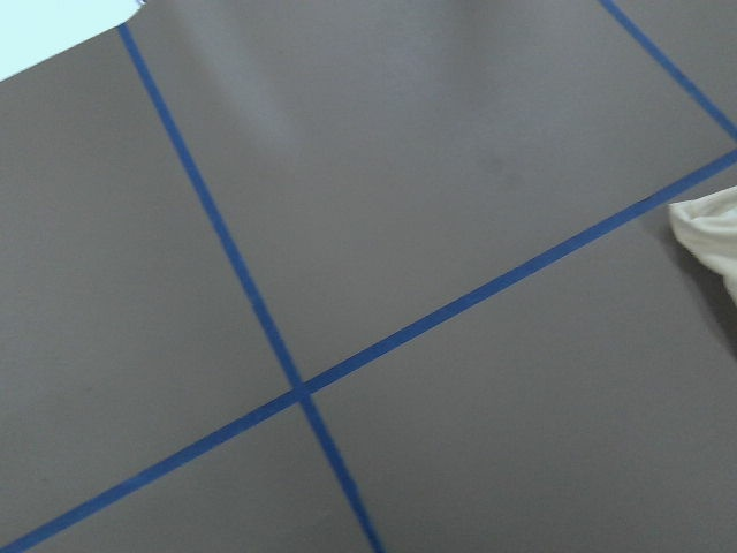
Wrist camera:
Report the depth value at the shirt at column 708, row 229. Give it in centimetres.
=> 39.8 centimetres.
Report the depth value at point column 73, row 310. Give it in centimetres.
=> 42.6 centimetres.
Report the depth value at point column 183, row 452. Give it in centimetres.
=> 38.3 centimetres.
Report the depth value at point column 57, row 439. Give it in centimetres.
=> 39.4 centimetres.
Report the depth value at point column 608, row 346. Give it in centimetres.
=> 37.9 centimetres.
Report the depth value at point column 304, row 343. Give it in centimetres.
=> 40.0 centimetres.
